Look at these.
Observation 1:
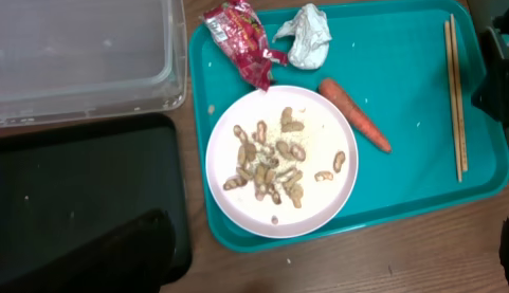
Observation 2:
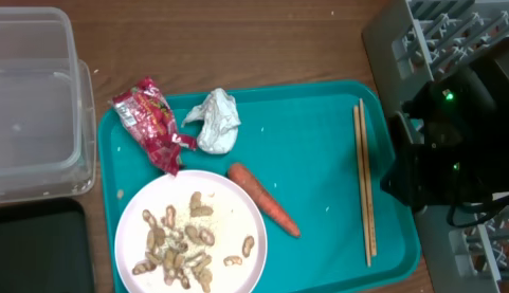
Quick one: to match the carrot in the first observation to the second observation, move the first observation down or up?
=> down
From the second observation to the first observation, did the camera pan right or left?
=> left
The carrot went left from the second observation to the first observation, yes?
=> no
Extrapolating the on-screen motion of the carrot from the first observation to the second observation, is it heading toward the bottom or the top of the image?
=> the bottom
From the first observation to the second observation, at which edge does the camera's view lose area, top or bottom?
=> bottom
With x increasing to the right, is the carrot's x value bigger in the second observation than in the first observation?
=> no
